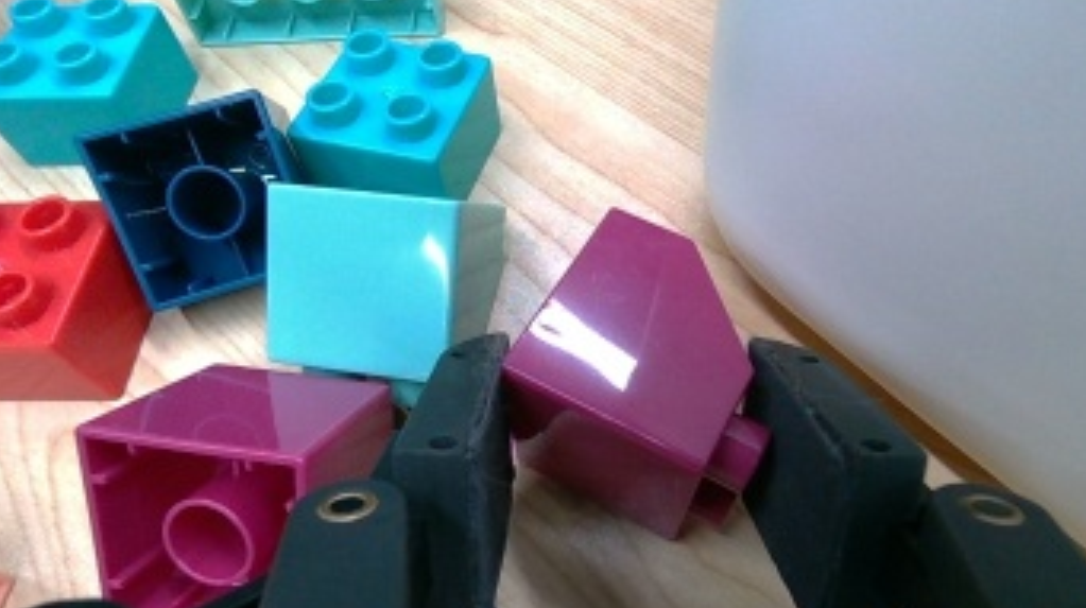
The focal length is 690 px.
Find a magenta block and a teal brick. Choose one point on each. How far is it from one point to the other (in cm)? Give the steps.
Magenta block: pixel (176, 475), depth ≈ 10.1 cm
Teal brick: pixel (393, 132), depth ≈ 12.8 cm
Difference across the image ≈ 6.5 cm
Depth difference = 12.8 − 10.1 = 2.7 cm
Distance = √(difference across the image² + depth difference²) = √(6.5² + 2.7²) = 7.0 cm
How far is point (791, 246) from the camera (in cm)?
10.6
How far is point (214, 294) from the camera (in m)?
0.12
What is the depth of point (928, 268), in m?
0.09
